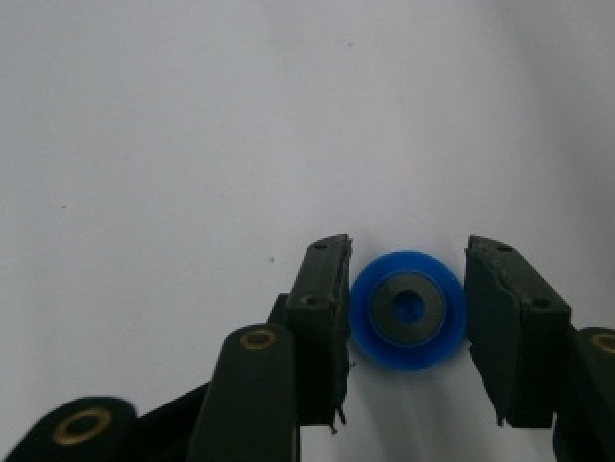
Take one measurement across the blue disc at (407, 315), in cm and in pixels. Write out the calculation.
True size ≈ 3.0 cm
Edges: (407, 250), (407, 369)
Size in the image = 369 - 250 = 119 px
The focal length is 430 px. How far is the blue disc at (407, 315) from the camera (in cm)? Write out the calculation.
Distance from the camera = focal length · true size / size in the image = 430 · 3.0 / 119 = 10.8 cm
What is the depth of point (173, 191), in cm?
12.7
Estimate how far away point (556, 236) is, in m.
0.12
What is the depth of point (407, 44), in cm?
13.8
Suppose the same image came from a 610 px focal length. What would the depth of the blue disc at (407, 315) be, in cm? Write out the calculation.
Distance from the camera = focal length · true size / size in the image = 610 · 3.0 / 119 = 15.4 cm
